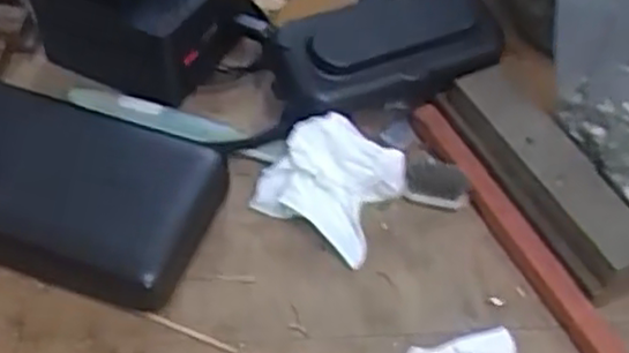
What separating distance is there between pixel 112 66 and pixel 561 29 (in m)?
0.201

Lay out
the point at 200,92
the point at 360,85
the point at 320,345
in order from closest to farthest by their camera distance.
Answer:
1. the point at 320,345
2. the point at 360,85
3. the point at 200,92

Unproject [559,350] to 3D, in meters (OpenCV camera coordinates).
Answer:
(0.094, 0.067, 0.311)

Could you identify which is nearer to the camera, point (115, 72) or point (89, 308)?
point (89, 308)

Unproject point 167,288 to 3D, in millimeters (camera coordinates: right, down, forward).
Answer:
(-57, 43, 317)

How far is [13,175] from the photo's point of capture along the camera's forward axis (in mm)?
323

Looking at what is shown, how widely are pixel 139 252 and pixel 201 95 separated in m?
0.105

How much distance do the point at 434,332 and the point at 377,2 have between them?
5.96 inches

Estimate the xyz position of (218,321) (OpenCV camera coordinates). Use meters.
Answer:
(-0.037, 0.056, 0.315)

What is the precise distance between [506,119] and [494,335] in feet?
0.302

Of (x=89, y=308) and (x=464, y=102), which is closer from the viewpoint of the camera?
(x=89, y=308)

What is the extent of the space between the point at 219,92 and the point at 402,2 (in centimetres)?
9.6

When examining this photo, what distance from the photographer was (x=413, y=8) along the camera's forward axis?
1.193ft

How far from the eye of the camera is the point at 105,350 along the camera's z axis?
0.307m

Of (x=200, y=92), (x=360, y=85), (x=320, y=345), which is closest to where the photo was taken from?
(x=320, y=345)

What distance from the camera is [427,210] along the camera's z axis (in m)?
0.347

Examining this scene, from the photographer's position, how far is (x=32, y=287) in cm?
32.3

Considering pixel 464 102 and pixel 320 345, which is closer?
pixel 320 345

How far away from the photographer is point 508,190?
345 mm

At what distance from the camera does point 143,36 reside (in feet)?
1.149

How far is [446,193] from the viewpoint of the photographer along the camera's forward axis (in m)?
0.345

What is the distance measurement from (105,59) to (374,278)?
158 mm

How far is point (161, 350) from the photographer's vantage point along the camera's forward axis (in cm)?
30.8
